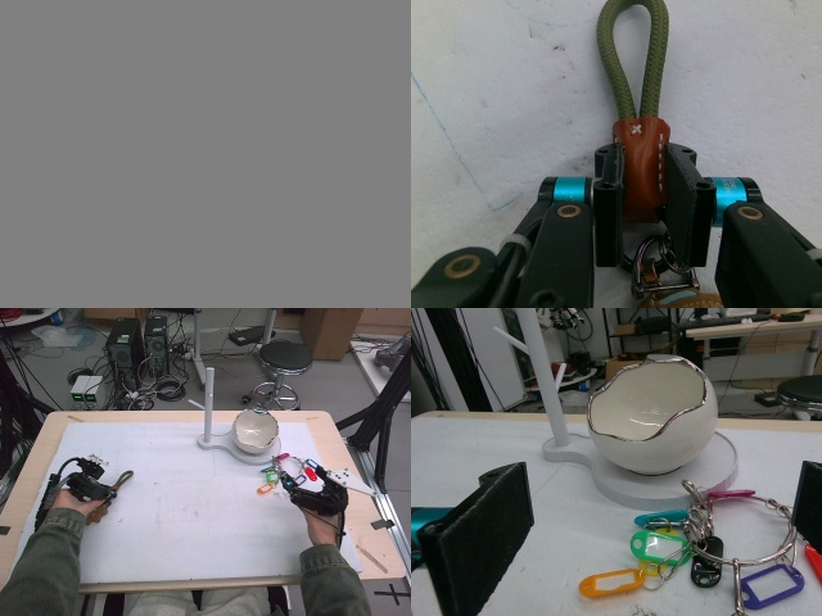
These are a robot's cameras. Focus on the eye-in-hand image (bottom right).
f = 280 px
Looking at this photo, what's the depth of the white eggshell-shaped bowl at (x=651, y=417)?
33.6 cm
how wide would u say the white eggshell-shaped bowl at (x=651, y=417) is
12.2 cm
